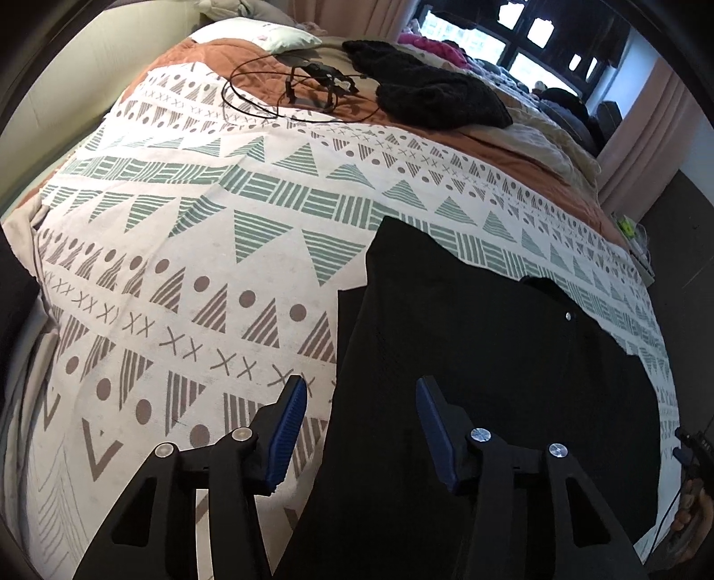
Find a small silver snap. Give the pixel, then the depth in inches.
(x=568, y=316), 10.7 inches

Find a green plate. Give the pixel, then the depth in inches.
The camera can't see the green plate from here.

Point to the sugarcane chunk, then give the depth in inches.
The camera can't see the sugarcane chunk from here.

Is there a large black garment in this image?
yes

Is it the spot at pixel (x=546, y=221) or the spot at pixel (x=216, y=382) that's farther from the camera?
the spot at pixel (x=546, y=221)

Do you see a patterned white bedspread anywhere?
yes

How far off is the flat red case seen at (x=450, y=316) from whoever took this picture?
I can't tell, because I don't see any flat red case.

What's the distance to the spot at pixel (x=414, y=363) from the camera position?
7.7 inches or so.

